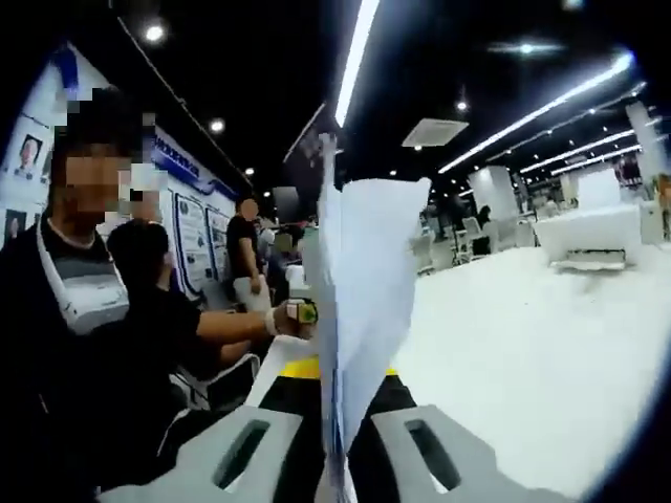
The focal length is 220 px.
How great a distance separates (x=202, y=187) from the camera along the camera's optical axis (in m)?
2.535

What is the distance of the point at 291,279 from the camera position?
41.8 cm

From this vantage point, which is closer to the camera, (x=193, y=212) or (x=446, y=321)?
(x=446, y=321)

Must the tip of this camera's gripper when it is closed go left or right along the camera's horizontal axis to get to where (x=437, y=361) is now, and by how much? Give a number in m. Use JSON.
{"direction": "right", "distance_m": 0.135}

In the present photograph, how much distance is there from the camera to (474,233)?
10.733 feet

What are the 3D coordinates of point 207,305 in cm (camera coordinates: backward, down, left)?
(-205.0, 55.1, 139.6)

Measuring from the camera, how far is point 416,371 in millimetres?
259

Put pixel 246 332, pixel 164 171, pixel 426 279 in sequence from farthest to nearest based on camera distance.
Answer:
pixel 164 171
pixel 426 279
pixel 246 332

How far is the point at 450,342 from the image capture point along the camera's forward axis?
1.013 feet

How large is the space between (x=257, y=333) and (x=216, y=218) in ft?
9.796

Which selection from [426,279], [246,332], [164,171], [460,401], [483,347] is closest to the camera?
[460,401]

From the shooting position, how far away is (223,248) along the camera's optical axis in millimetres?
2992

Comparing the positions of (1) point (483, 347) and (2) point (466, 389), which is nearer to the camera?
(2) point (466, 389)

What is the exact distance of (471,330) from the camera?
12.51 inches

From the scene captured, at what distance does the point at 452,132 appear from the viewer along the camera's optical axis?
9.475 feet

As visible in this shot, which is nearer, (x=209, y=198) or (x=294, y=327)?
(x=294, y=327)

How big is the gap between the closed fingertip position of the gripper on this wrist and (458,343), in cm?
26.3

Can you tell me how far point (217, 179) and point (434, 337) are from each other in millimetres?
3782

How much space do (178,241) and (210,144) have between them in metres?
1.795

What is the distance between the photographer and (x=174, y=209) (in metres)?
1.784

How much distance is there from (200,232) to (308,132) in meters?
2.059

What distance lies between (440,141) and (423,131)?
65.7 centimetres

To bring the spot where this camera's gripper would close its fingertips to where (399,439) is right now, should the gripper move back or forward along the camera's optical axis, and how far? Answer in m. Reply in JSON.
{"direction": "back", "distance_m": 0.085}

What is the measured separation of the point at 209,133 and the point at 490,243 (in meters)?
3.797

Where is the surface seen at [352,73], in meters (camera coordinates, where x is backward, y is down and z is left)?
(-1.583, -1.728, -0.157)

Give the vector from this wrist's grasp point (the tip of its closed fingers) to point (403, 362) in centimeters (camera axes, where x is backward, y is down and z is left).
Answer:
(-16.8, 10.7, -9.0)

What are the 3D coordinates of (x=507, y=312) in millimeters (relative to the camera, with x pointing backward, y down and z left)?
(-321, 113, -331)
